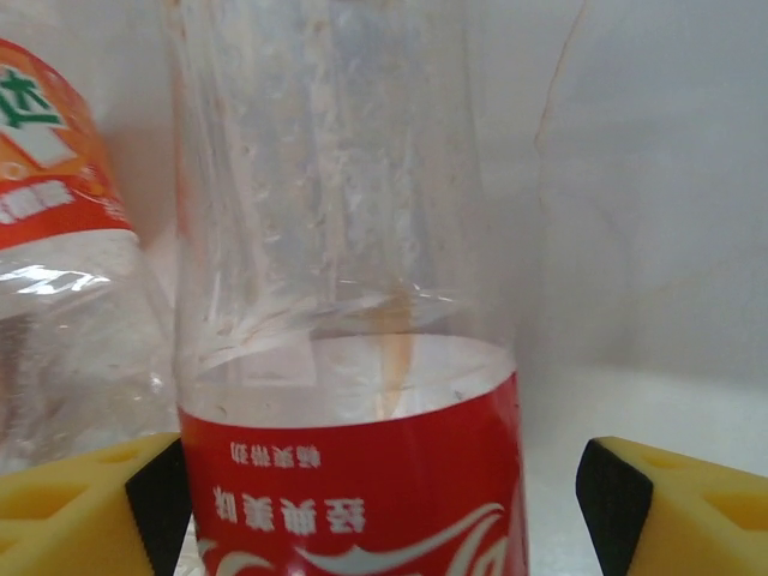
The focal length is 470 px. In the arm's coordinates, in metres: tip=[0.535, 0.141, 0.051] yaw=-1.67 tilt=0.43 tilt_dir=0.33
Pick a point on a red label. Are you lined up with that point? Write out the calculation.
Red label: pixel (360, 480)
Where the gripper would land: (388, 456)
Gap right in the image ≈ 0.002 m
Gap up in the image ≈ 0.010 m, ignoring height (the point only appears below the landing spot because of the viewpoint)
Image right, in the arm's axes = (cos(yaw), sin(yaw)) = (cos(-1.67), sin(-1.67)) = (-0.099, -0.995)
Image up, in the arm's axes = (-sin(yaw), cos(yaw)) = (0.995, -0.099)
Move = gap right × image right + gap up × image up = 0.002 × (-0.099, -0.995) + 0.010 × (0.995, -0.099) = (0.010, -0.003) m
Target = tip + move = (0.535, 0.141) + (0.010, -0.003) = (0.545, 0.138) m
Distance to move = √(0.010² + (-0.003)²) = 0.010 m
Lined up (within 0.02 m)? 0.010 < 0.02, so yes
